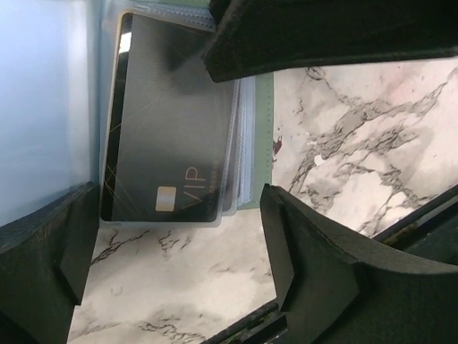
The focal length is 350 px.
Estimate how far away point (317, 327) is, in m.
0.087
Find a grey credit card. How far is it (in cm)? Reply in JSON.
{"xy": [172, 114], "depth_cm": 14.9}
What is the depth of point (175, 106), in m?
0.149
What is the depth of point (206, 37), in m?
0.151
